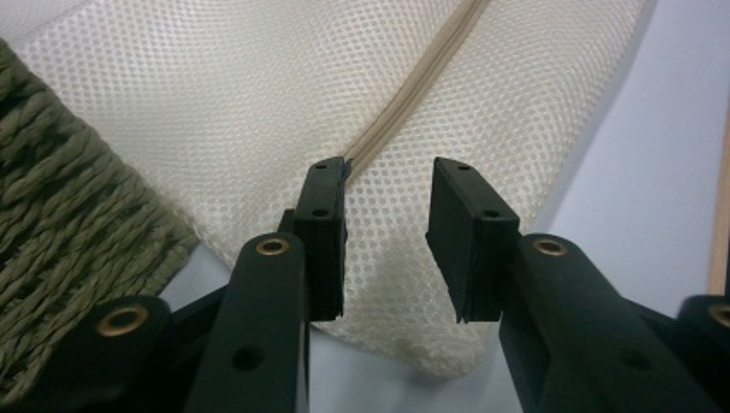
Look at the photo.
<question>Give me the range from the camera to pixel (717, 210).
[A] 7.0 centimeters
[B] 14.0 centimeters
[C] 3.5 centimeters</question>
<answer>[B] 14.0 centimeters</answer>
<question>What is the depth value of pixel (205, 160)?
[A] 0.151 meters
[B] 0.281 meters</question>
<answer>[A] 0.151 meters</answer>
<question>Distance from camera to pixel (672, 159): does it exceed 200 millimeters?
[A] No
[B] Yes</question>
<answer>[A] No</answer>
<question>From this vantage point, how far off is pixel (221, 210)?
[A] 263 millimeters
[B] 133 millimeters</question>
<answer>[B] 133 millimeters</answer>
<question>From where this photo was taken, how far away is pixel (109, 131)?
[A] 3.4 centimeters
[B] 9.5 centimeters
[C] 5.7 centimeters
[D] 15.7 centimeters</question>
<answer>[D] 15.7 centimeters</answer>
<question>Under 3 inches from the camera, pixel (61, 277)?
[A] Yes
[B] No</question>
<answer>[B] No</answer>
